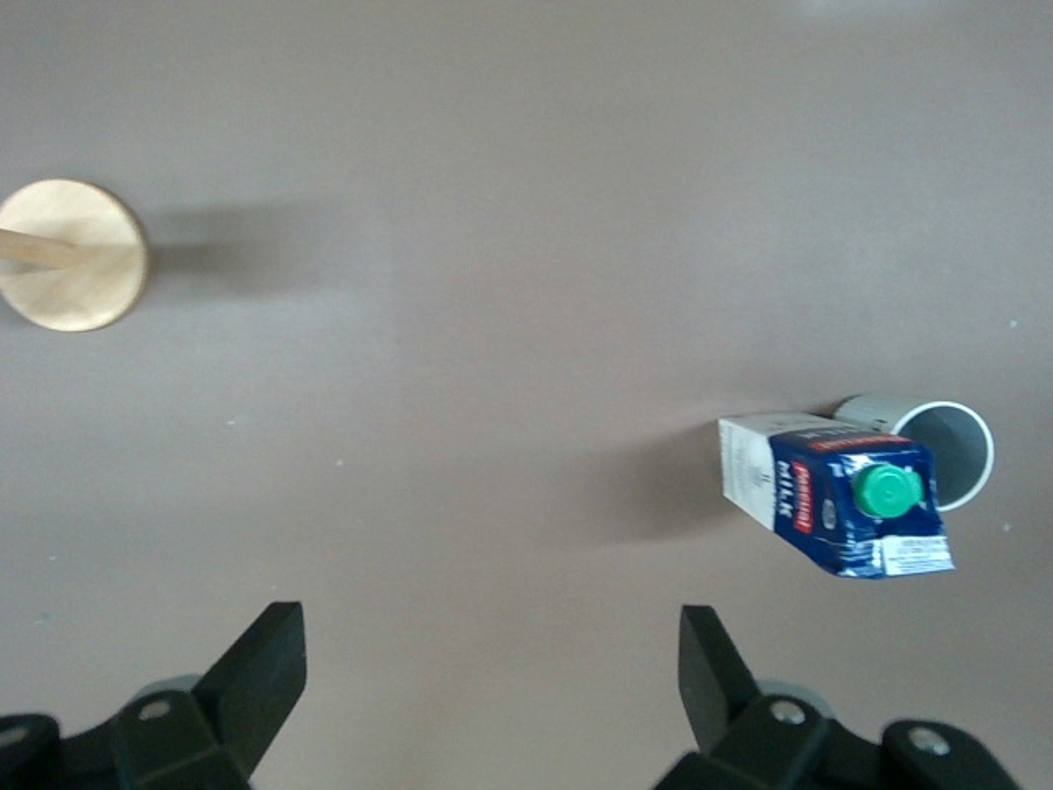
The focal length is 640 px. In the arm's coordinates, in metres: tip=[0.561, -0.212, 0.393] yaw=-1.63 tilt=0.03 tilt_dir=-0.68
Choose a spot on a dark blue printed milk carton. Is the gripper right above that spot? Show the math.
Dark blue printed milk carton: pixel (846, 492)
Where the gripper would land: (512, 444)
Error right in the image ≈ 0.198 m
Error up in the image ≈ -0.006 m
Image right, in the arm's axes = (cos(yaw), sin(yaw)) = (cos(-1.63), sin(-1.63)) = (-0.059, -0.998)
Image up, in the arm's axes = (-sin(yaw), cos(yaw)) = (0.998, -0.059)
Move = error right × image right + error up × image up = 0.198 × (-0.059, -0.998) + (-0.006) × (0.998, -0.059) = (-0.018, -0.197) m
Target = tip + move = (0.561, -0.212) + (-0.018, -0.197) = (0.543, -0.409) m
Length of the move = √((-0.018)² + (-0.197)²) = 0.198 m
Lined up (within 0.02 m)? 0.198 ≥ 0.02, so no
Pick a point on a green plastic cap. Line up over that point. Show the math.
Green plastic cap: pixel (886, 489)
Where the gripper would land: (512, 444)
Error right in the image ≈ 0.217 m
Error up in the image ≈ -0.003 m
Image right, in the arm's axes = (cos(yaw), sin(yaw)) = (cos(-1.63), sin(-1.63)) = (-0.059, -0.998)
Image up, in the arm's axes = (-sin(yaw), cos(yaw)) = (0.998, -0.059)
Move = error right × image right + error up × image up = 0.217 × (-0.059, -0.998) + (-0.003) × (0.998, -0.059) = (-0.016, -0.216) m
Target = tip + move = (0.561, -0.212) + (-0.016, -0.216) = (0.545, -0.428) m
Length of the move = √((-0.016)² + (-0.216)²) = 0.217 m
Lined up already (within 0.02 m)? 0.217 ≥ 0.02, so no
